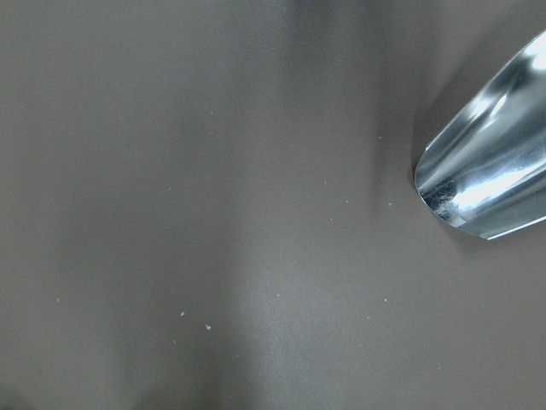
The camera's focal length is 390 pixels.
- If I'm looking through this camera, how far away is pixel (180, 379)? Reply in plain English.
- The depth of pixel (180, 379) is 26.9 cm.
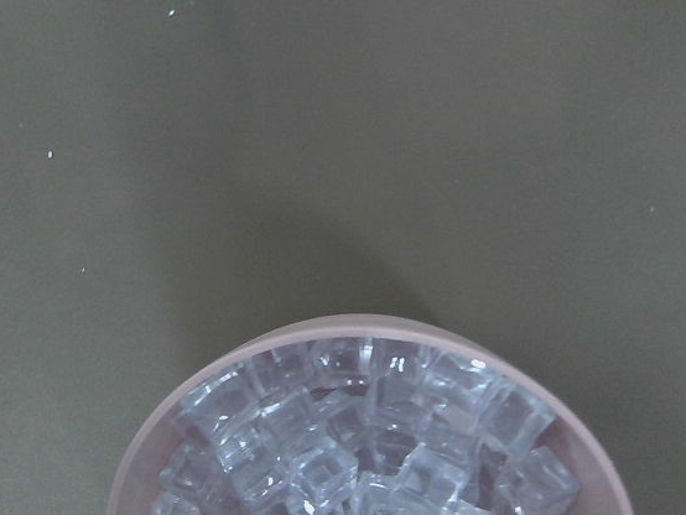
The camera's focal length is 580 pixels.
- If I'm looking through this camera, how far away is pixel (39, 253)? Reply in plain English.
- The depth of pixel (39, 253) is 29.5 cm.
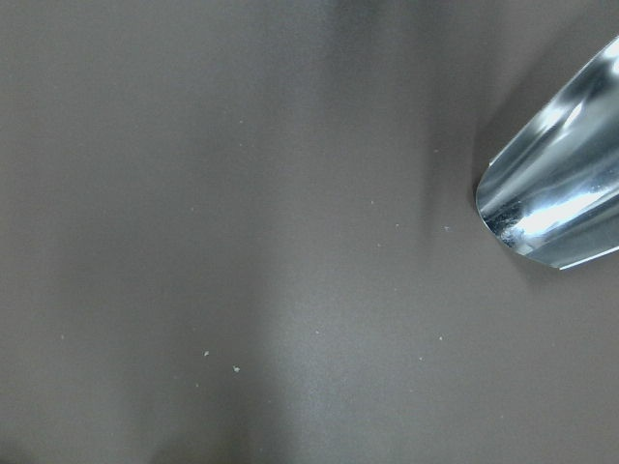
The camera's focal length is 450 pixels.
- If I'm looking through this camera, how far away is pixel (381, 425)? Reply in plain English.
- The depth of pixel (381, 425) is 26.3 cm.
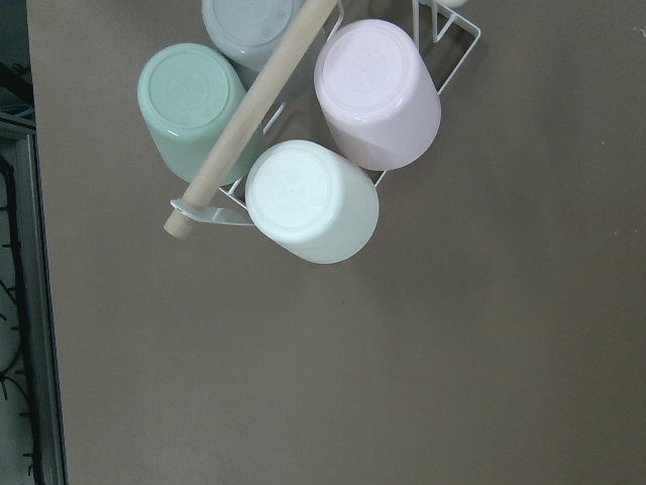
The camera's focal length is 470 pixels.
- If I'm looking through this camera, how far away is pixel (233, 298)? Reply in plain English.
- The depth of pixel (233, 298) is 42.7 cm.
